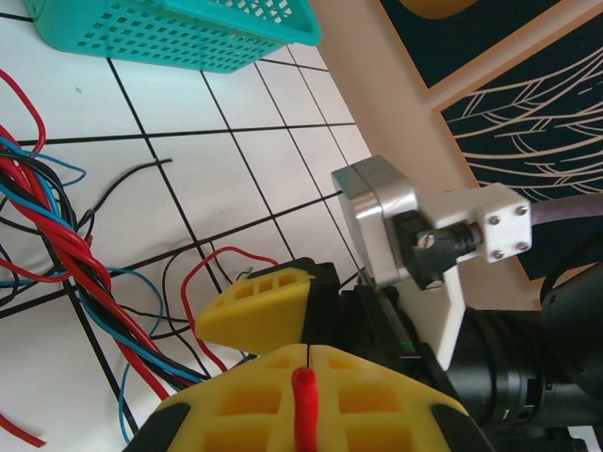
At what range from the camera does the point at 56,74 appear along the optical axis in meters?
0.270

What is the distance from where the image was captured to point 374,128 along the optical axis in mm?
664

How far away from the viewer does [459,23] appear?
1.828 feet

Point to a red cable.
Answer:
(303,414)

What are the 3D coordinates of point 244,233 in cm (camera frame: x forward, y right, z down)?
(34.5, -5.1, 0.5)

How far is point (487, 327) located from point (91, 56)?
13.25 inches

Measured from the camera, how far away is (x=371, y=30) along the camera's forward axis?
24.65 inches

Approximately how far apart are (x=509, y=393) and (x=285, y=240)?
0.252m

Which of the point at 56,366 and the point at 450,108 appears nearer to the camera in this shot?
the point at 56,366

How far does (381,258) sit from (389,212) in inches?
0.67

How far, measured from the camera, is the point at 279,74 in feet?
1.640

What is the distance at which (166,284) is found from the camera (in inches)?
10.64

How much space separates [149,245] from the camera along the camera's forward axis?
0.273m

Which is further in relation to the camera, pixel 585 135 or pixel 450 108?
pixel 450 108

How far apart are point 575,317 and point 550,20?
0.528 metres

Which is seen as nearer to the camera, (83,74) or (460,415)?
(460,415)

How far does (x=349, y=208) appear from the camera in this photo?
13.4 centimetres

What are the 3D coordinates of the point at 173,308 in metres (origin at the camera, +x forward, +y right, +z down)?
(0.268, -0.091, 0.058)
